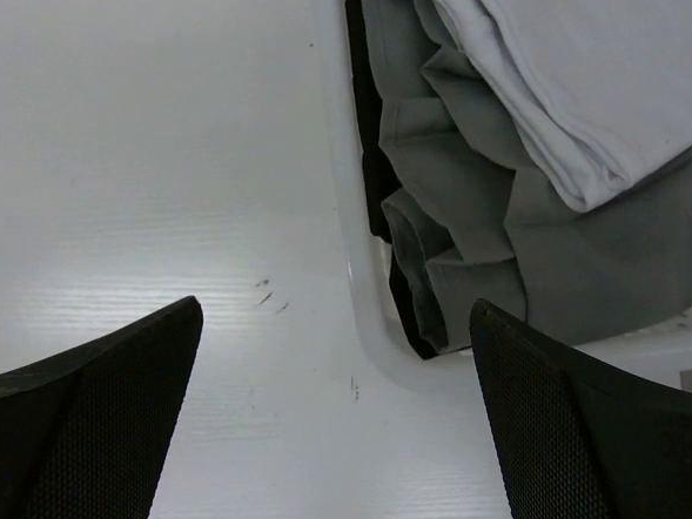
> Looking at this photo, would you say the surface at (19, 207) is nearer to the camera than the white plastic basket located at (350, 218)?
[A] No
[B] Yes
A
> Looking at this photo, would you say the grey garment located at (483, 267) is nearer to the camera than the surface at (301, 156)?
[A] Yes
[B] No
A
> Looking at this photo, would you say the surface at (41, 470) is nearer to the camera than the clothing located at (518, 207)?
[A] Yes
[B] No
A
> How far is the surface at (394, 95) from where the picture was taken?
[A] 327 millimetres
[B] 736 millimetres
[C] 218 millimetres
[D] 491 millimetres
C
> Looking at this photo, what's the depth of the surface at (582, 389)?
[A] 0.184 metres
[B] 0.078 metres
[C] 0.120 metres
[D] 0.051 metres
B
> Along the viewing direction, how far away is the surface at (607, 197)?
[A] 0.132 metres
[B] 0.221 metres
B
